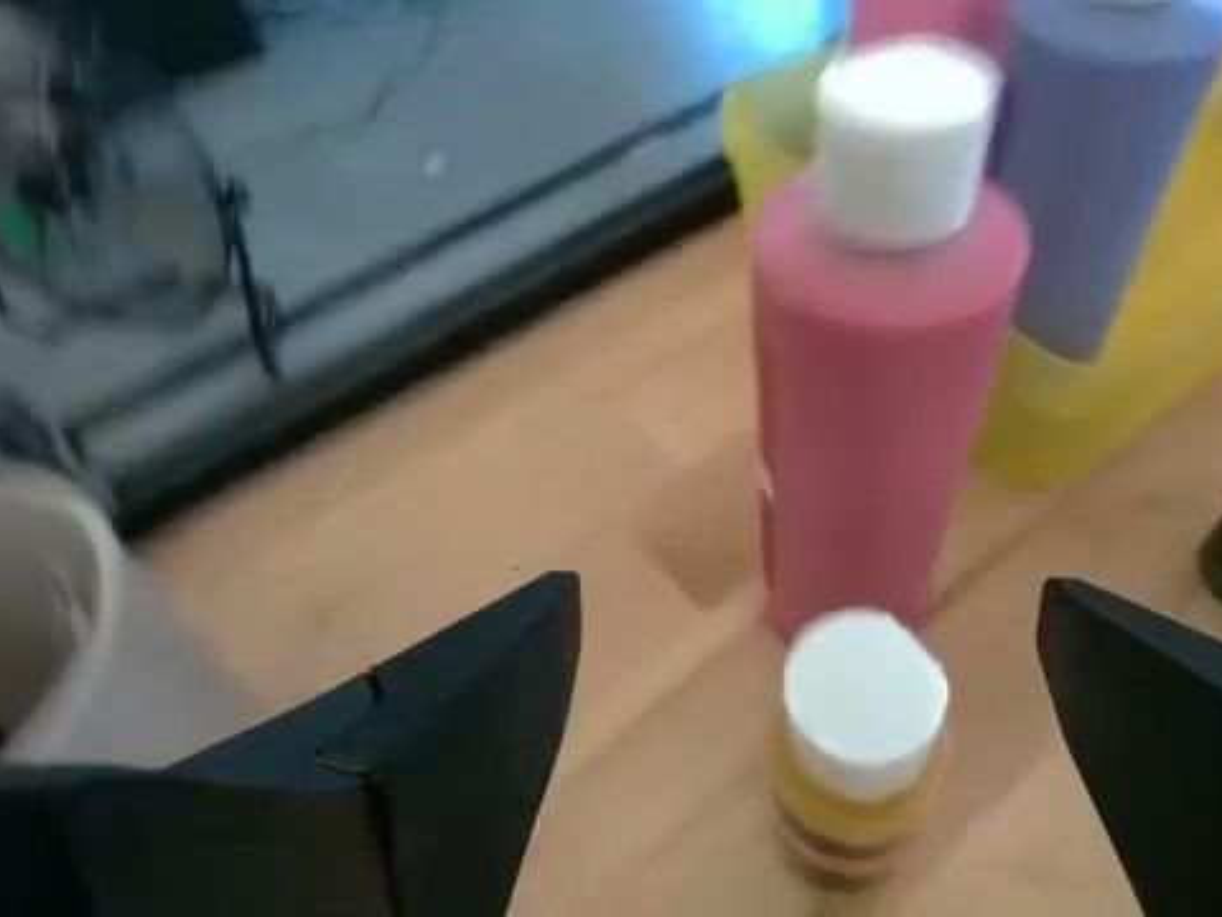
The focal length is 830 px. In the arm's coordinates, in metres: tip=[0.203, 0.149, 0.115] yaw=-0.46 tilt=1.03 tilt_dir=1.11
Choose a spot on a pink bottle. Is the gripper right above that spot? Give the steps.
Pink bottle: pixel (889, 238)
Spot straight below the gripper: (794, 705)
Gap right in the picture ≈ 0.015 m
Gap up in the picture ≈ 0.059 m
Picture right, in the arm's axes = (cos(yaw), sin(yaw)) = (cos(-0.46), sin(-0.46)) = (0.896, -0.444)
Picture up, in the arm's axes = (-sin(yaw), cos(yaw)) = (0.444, 0.896)
Move = gap right * picture right + gap up * picture up = 0.015 * (0.896, -0.444) + 0.059 * (0.444, 0.896) = (0.040, 0.046) m
Target = tip + move = (0.203, 0.149) + (0.040, 0.046) = (0.243, 0.195) m
Distance to move = sqrt(0.040^2 + 0.046^2) = 0.061 m
Lined up (within 0.02 m)? 0.061 >= 0.02, so no
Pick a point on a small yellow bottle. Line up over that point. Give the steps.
Small yellow bottle: pixel (861, 760)
Spot straight below the gripper: (794, 705)
Gap right in the picture ≈ 0.010 m
Gap up in the picture ≈ -0.009 m
Picture right, in the arm's axes = (cos(yaw), sin(yaw)) = (cos(-0.46), sin(-0.46)) = (0.896, -0.444)
Picture up, in the arm's axes = (-sin(yaw), cos(yaw)) = (0.444, 0.896)
Move = gap right * picture right + gap up * picture up = 0.010 * (0.896, -0.444) + (-0.009) * (0.444, 0.896) = (0.005, -0.013) m
Target = tip + move = (0.203, 0.149) + (0.005, -0.013) = (0.208, 0.136) m
Distance to move = sqrt(0.005^2 + (-0.013)^2) = 0.014 m
Lined up before the move (within 0.02 m)? 0.014 < 0.02, so yes
